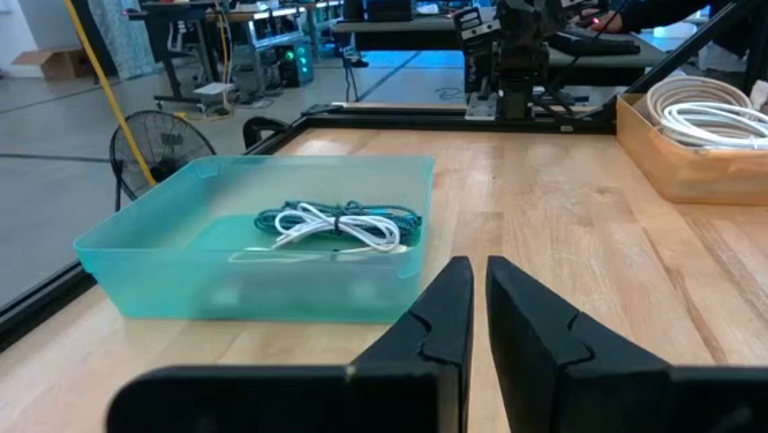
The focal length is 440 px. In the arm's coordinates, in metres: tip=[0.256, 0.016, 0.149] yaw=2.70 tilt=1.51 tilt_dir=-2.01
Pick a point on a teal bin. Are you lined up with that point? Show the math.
Teal bin: at (171, 263)
Where the gripper would land if it went straight down: below the picture
Gap right in the picture ≈ -0.197 m
Gap up in the picture ≈ 0.164 m
Picture right, in the arm's axes = (cos(yaw), sin(yaw)) = (cos(2.70), sin(2.70)) = (-0.904, 0.427)
Picture up, in the arm's axes = (-sin(yaw), cos(yaw)) = (-0.427, -0.904)
Move = gap right · picture right + gap up · picture up = -0.197 · (-0.904, 0.427) + 0.164 · (-0.427, -0.904) = (0.108, -0.232) m
Goal = tip + move = (0.256, 0.016) + (0.108, -0.232) = (0.364, -0.216) m
Distance to move = √(0.108² + (-0.232)²) = 0.256 m
Lined up (within 0.02 m)? 0.256 ≥ 0.02, so no
